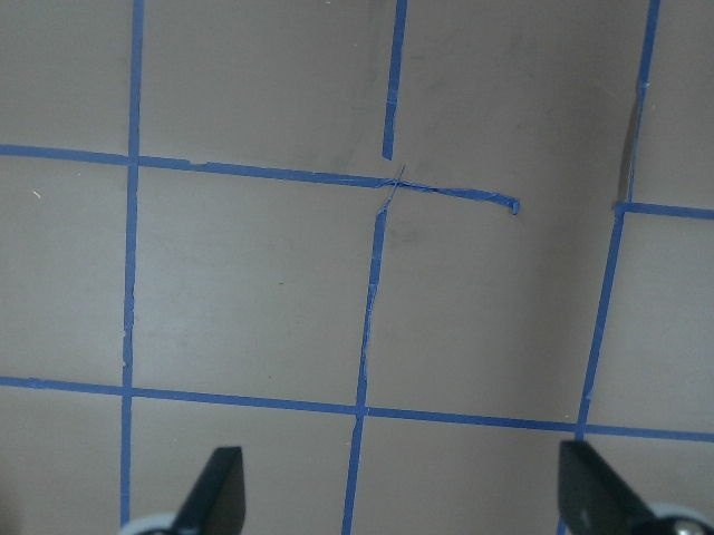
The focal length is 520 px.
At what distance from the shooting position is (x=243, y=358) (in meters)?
0.54

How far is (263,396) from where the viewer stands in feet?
1.79

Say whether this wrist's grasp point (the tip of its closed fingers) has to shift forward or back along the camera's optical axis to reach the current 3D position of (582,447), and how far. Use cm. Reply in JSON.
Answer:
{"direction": "back", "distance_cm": 2.0}

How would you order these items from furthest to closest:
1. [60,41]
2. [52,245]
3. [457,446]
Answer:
1. [457,446]
2. [52,245]
3. [60,41]

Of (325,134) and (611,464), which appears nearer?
(325,134)

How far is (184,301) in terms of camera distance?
0.53 meters

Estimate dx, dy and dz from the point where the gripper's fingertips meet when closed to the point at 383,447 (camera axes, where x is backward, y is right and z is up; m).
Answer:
(-0.396, 0.014, -0.134)

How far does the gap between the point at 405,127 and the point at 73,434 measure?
0.47m

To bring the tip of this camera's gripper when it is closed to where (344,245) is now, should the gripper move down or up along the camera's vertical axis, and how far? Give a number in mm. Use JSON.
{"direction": "up", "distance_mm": 81}

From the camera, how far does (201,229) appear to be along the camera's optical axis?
513mm

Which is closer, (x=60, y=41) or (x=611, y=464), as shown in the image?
(x=60, y=41)

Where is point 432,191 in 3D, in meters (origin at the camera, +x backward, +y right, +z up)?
(-0.510, 0.073, 0.077)

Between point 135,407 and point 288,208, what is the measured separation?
0.27m

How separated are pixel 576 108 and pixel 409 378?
0.32 m

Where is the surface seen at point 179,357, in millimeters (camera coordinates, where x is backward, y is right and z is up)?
(-536, -186, -91)

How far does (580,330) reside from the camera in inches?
21.14

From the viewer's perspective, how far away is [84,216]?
0.51m

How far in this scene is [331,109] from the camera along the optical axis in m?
0.49

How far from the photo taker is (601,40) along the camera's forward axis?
48.7cm

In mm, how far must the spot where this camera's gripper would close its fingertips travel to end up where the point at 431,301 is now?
375

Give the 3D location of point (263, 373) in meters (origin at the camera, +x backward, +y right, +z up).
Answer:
(-0.540, -0.099, -0.109)

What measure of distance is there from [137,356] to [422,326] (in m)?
0.29

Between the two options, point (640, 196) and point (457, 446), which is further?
point (457, 446)

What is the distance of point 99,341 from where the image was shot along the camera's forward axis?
53.1 centimetres

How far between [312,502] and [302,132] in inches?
15.48

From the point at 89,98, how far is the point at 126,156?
0.06 meters

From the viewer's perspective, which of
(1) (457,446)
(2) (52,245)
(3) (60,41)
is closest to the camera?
(3) (60,41)
